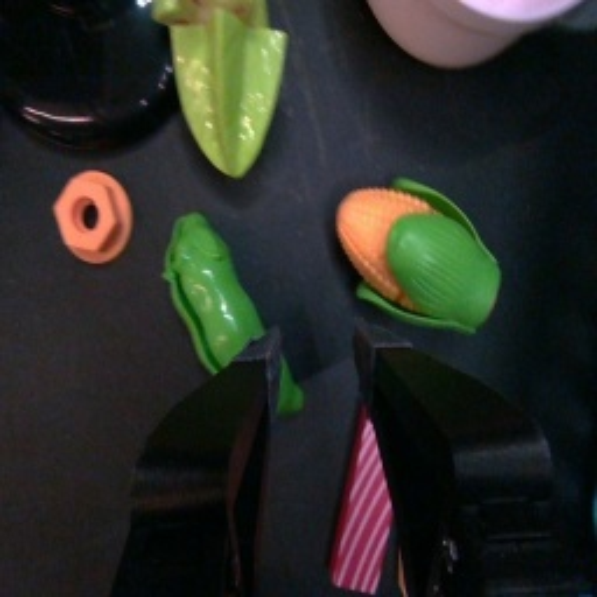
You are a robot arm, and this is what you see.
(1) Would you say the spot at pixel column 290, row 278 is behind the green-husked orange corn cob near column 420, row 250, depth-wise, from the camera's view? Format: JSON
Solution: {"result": true}
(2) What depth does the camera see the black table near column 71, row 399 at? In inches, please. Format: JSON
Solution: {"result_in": 6.7}
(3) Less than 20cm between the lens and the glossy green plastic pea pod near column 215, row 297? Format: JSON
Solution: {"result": true}
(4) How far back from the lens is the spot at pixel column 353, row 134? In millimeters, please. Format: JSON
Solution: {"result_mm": 180}
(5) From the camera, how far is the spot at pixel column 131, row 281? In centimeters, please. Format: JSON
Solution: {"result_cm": 17.2}
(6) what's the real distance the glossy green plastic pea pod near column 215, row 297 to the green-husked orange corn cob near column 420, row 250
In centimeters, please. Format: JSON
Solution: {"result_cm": 8.5}
